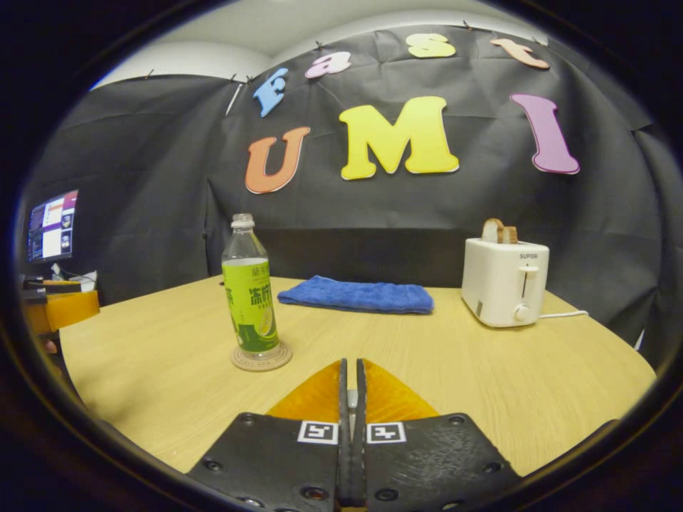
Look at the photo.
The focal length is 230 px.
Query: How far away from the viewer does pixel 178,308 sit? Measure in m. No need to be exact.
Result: About 0.45 metres.
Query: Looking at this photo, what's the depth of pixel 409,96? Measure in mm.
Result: About 550 millimetres.
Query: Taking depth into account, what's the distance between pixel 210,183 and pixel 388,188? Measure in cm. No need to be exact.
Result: About 89 centimetres.
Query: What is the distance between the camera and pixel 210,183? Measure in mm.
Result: About 953 millimetres.
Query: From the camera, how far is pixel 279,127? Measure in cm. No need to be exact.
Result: About 80 centimetres.
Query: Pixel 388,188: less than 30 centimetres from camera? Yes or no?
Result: No.
